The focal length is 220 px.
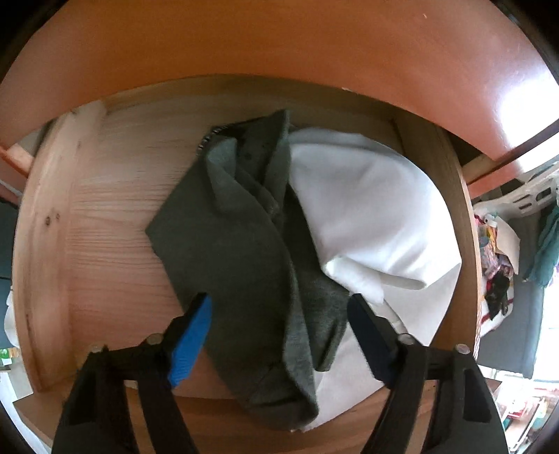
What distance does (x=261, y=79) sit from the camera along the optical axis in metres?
0.154

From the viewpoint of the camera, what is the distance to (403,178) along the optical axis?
110 millimetres

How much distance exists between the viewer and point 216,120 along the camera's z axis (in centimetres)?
16.7

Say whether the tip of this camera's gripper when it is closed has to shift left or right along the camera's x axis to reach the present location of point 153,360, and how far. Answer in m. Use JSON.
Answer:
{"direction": "left", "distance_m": 0.043}

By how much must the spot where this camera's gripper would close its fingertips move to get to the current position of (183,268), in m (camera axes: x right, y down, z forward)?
(-0.064, -0.016, 0.004)

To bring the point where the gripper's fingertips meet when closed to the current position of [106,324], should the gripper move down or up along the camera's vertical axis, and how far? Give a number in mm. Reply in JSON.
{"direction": "down", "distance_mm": 32}

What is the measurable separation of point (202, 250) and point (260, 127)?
0.301 ft

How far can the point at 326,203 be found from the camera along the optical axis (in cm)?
11.1

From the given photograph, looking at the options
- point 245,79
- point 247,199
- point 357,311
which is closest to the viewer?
point 357,311

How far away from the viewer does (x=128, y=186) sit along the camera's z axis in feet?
0.471

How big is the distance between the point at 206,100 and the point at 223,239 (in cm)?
14.3

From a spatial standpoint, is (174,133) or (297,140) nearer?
(297,140)

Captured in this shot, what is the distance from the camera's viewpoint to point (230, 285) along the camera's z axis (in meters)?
0.131

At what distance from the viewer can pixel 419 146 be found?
0.167 metres

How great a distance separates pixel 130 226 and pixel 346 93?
9.05 inches

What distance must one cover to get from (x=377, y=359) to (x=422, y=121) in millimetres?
215

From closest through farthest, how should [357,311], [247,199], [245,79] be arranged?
[357,311] → [247,199] → [245,79]

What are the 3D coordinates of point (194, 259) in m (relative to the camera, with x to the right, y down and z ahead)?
(-0.056, 0.013, 0.135)

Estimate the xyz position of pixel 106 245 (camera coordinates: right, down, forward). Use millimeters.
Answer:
(-138, 5, 131)

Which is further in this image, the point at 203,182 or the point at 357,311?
the point at 203,182

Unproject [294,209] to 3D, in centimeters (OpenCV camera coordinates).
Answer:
(1.0, -1.9, 13.2)

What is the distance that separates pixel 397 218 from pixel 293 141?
0.082 meters

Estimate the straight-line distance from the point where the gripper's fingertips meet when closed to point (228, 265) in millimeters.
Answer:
36

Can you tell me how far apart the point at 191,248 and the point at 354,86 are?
0.131 meters

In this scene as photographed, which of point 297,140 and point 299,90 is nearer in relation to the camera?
point 297,140

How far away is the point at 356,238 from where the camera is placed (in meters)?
0.101

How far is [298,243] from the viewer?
129 millimetres
